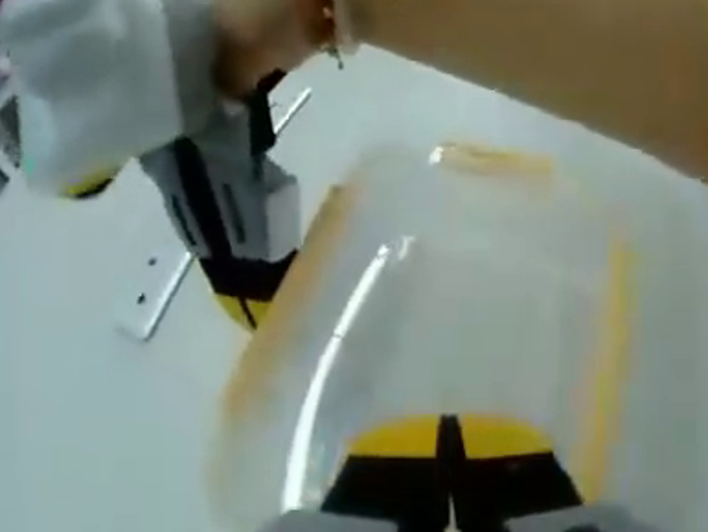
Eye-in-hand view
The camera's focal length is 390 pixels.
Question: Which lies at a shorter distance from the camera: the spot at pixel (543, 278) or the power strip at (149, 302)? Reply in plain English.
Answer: The nearer to the camera, of the spot at pixel (543, 278) and the power strip at (149, 302), is the spot at pixel (543, 278).

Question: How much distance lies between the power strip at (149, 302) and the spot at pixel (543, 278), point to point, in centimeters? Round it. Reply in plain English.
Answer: In the real scene, the power strip at (149, 302) and the spot at pixel (543, 278) are separated by 29 cm, point to point.

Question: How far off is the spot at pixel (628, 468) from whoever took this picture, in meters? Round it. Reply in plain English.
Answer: Measured from the camera, the spot at pixel (628, 468) is 0.15 m away.

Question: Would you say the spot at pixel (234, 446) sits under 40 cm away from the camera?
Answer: yep

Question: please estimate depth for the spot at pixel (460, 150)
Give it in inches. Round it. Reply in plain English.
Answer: Looking through the camera, the spot at pixel (460, 150) is about 12 in away.

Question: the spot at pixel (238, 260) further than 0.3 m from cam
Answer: nope

